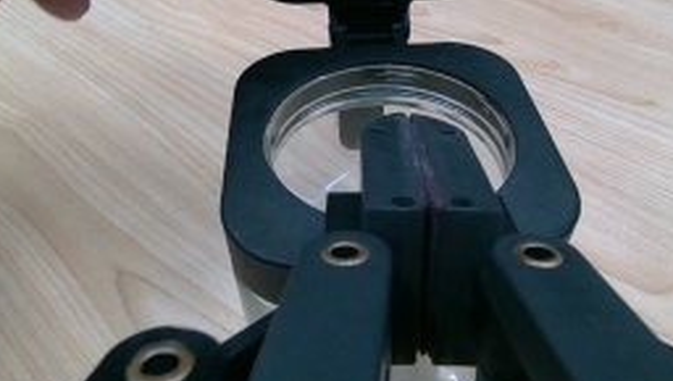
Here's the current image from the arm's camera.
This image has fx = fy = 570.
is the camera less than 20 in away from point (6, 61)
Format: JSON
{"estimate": true}
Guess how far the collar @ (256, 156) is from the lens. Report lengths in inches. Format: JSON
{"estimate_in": 4.5}
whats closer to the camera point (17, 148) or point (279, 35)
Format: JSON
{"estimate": "point (17, 148)"}
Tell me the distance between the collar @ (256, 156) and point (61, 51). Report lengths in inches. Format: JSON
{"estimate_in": 9.7}
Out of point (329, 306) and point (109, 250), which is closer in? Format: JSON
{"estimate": "point (329, 306)"}
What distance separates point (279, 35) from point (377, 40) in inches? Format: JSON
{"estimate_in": 6.6}
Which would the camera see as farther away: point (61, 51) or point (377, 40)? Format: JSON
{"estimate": "point (61, 51)"}
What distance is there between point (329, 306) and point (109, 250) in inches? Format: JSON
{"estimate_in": 6.7}
